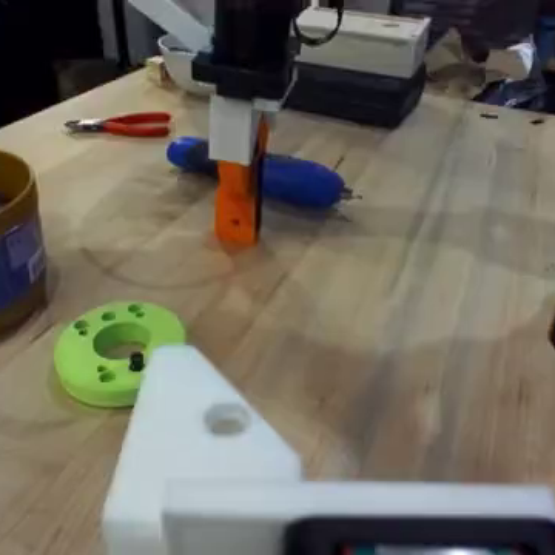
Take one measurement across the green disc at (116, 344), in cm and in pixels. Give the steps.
Physical size ~ 8.5 cm
Opposite edges: (73, 397), (150, 304)
Size in the image = sqrt((150 - 73)**2 + (397 - 304)**2) = 121 px
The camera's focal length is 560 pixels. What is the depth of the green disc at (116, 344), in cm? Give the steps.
Distance from the camera = focal length * physical size / size in the image = 560 * 8.5 / 121 = 39.3 cm
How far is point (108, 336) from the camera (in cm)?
39.6
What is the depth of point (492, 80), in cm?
150.9
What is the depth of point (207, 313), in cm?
44.2
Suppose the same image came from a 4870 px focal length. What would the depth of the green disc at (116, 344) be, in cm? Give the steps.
Distance from the camera = focal length * physical size / size in the image = 4870 * 8.5 / 121 = 342.1 cm
